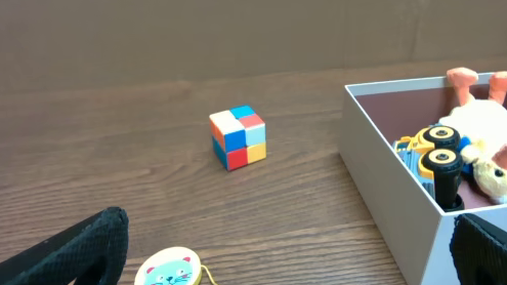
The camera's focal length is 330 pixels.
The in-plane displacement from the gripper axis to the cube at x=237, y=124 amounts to 6.1 cm left and 11.0 cm down.
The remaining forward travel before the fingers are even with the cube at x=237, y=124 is 25.5 cm.
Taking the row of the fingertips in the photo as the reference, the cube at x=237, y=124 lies above it.
